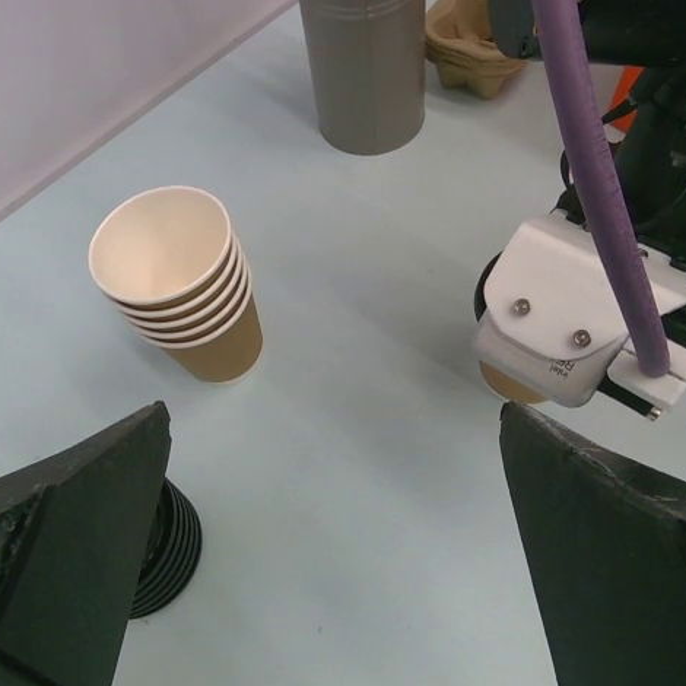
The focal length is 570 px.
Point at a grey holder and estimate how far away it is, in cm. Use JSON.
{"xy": [365, 41], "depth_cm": 44.3}
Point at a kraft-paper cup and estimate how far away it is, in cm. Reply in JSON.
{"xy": [156, 253], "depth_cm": 38.5}
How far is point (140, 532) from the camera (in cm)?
12.9
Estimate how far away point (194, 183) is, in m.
0.546
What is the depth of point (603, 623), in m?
0.093
